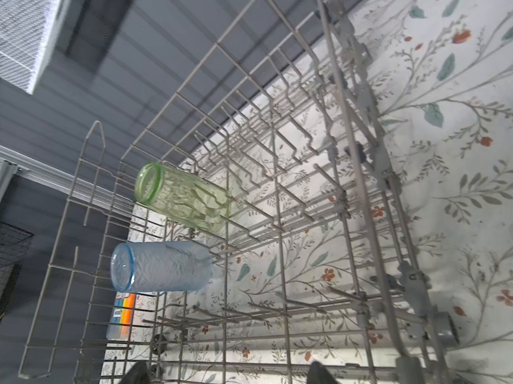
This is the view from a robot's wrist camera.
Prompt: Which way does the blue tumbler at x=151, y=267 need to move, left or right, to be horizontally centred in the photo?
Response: Right.

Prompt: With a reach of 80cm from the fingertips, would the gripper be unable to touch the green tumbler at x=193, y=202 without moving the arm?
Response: Nope.

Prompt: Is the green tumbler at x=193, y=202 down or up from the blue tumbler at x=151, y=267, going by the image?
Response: Up.

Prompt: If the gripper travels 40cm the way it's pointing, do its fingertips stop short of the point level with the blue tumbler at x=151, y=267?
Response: Nope.

